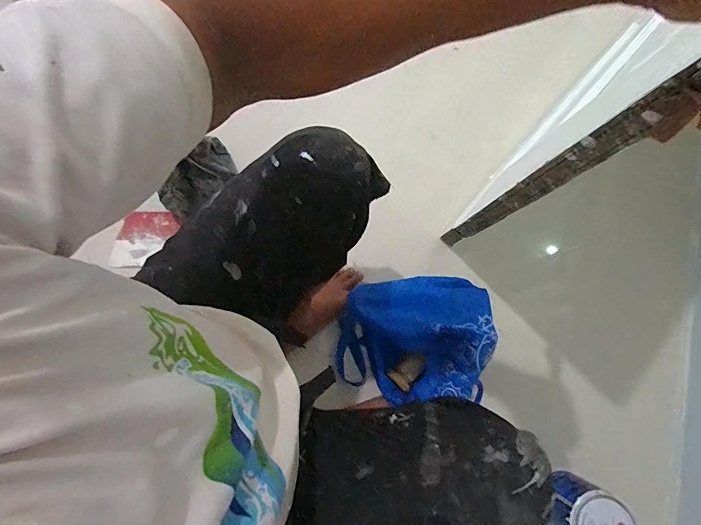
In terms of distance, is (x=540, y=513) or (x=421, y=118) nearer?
(x=540, y=513)

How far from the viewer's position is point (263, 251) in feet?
1.539

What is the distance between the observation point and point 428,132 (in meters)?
0.968

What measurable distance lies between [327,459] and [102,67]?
1.338 ft

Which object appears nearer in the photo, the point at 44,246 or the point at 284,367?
the point at 44,246

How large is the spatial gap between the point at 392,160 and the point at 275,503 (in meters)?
0.847

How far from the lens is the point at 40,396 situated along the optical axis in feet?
0.559

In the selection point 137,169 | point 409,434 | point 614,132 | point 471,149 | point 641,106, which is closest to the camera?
point 137,169

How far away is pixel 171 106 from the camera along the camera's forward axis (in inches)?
8.17

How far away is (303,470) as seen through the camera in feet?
1.424

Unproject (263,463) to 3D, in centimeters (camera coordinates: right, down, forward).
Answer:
(-7.2, 16.8, 33.2)

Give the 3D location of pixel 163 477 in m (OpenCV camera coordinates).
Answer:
(-0.105, 0.120, 0.223)

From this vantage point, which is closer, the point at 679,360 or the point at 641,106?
the point at 641,106

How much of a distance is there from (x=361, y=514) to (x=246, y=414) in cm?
18.1

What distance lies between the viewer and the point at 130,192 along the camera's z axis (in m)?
0.224

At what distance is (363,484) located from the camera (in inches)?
16.06

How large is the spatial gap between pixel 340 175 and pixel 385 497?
345 millimetres

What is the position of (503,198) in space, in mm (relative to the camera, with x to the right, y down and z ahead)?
(234, -98, 593)

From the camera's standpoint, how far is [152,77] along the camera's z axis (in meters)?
0.200

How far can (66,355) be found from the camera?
189mm

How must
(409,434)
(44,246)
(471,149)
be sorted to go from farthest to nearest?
1. (471,149)
2. (409,434)
3. (44,246)

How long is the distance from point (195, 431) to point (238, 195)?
272 millimetres

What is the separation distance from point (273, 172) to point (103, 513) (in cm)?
34.5
